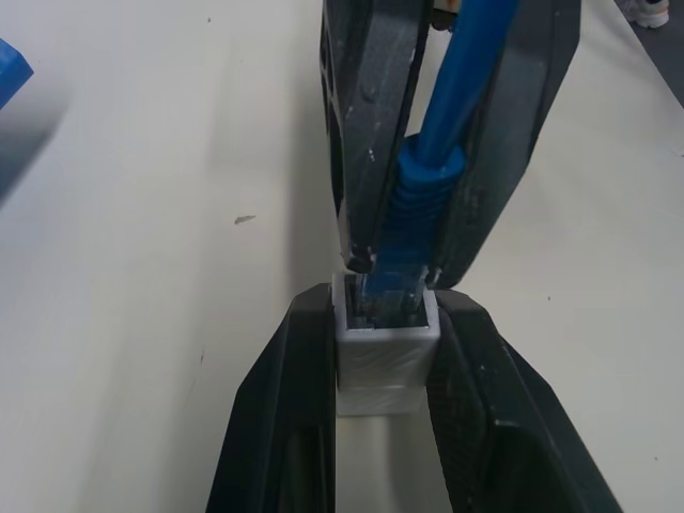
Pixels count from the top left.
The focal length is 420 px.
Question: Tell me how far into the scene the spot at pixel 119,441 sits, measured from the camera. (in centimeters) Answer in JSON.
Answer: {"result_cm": 9.5}

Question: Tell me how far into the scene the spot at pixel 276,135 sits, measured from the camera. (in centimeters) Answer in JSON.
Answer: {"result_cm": 15.4}

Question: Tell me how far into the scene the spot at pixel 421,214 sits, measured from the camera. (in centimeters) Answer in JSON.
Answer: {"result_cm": 6.0}

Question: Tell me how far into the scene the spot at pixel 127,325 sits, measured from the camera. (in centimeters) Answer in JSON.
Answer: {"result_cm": 11.0}

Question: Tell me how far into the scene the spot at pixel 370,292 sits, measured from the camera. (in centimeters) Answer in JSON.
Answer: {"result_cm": 7.4}

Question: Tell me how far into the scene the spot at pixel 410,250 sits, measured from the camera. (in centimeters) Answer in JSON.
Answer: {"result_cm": 6.6}

